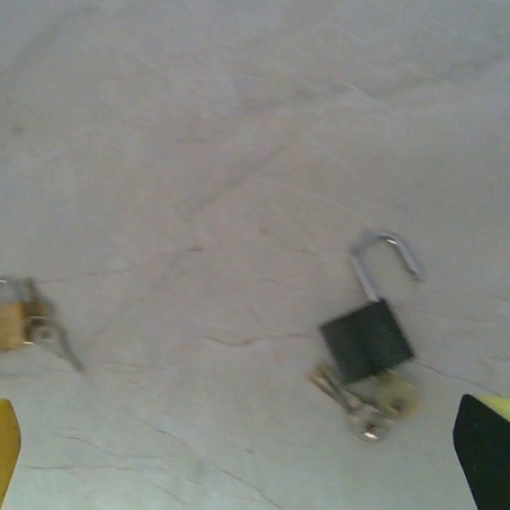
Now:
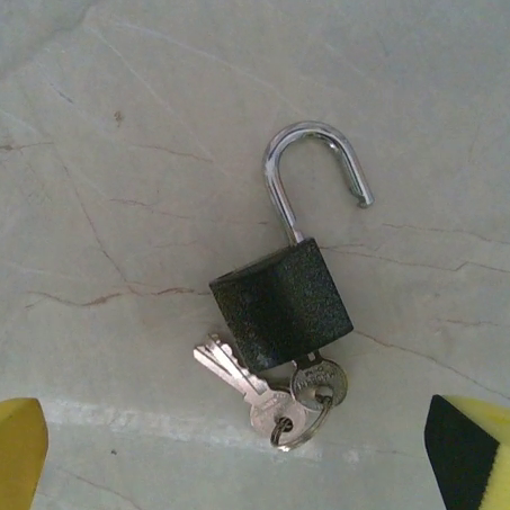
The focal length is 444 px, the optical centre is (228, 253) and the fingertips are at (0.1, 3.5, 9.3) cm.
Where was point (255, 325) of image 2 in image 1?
[347, 353]
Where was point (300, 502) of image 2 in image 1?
[384, 491]
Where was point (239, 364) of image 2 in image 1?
[337, 383]
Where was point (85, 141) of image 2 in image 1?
[242, 245]
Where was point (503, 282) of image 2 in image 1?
out of view
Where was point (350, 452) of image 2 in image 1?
[421, 451]
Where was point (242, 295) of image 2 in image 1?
[338, 334]
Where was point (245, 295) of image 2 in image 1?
[340, 334]
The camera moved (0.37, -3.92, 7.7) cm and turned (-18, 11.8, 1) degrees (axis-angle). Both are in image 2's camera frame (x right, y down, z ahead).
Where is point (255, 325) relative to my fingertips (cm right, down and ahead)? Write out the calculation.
Same point in image 1: (347, 353)
Lens distortion: small
Without the rotation = (347, 353) rotated by (18, -11.8, -1) degrees = (251, 209)
Disparity in y = 209 - 325 = -116 px
Pixels from centre = 209 - 253 = -44 px
Depth = (focal length * move down - pixels from centre * move ahead) / disparity = (444 * (-3.92) - (-44) * 7.7) / (-116) = (-1740.48 - (-338.8)) / (-116) = -1401.68 / (-116) = 12.1 cm
Right of the camera = (x - centre x) * depth / focal length = (255 - 228) * 12.1 / 444 = 0.7 cm
Down from the camera = (y - centre y) * depth / focal length = (325 - 253) * 12.1 / 444 = 2.0 cm
Offset = (right, down, depth) - fingertips = (0.7, 2.0, 12.1) - (0.1, 3.5, 9.3) = (0.6, -1.5, 2.8) cm
Is that point where the fingertips would close? no
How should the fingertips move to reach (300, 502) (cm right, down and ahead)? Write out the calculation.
Same point in image 1: (384, 491)
Lens distortion: small
Without the rotation = (384, 491) rotated by (18, -11.8, -1) degrees = (278, 324)
Disparity in y = 324 - 502 = -178 px
Pixels from centre = 324 - 253 = 71 px
Depth = (focal length * move down - pixels from centre * move ahead) / disparity = (444 * (-3.92) - 71 * 7.7) / (-178) = (-1740.48 - 546.7) / (-178) = -2287.18 / (-178) = 12.8 cm
Right of the camera = (x - centre x) * depth / focal length = (300 - 228) * 12.8 / 444 = 2.1 cm
Down from the camera = (y - centre y) * depth / focal length = (502 - 253) * 12.8 / 444 = 7.2 cm
Offset = (right, down, depth) - fingertips = (2.1, 7.2, 12.8) - (0.1, 3.5, 9.3) = (2.0, 3.7, 3.5) cm
Is that point where the fingertips would close? no
